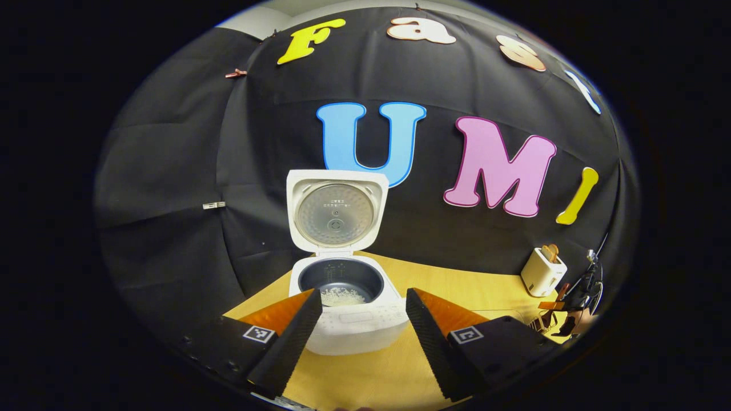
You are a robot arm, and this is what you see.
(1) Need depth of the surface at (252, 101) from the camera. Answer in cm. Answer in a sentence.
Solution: The depth of the surface at (252, 101) is 53.1 centimeters.
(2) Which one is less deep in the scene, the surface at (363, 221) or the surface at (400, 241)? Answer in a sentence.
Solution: Of the surface at (363, 221) and the surface at (400, 241), the camera is closer to the surface at (363, 221).
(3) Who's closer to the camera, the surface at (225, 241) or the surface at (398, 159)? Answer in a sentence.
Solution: The surface at (225, 241) and the surface at (398, 159) differ in depth, and the closer of them is the surface at (398, 159).
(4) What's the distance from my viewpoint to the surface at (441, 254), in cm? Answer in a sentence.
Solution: Along the camera's viewing axis, the surface at (441, 254) is 63.0 centimeters out.
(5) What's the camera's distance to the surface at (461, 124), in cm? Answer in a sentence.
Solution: The surface at (461, 124) is at a depth of 39.6 centimeters.
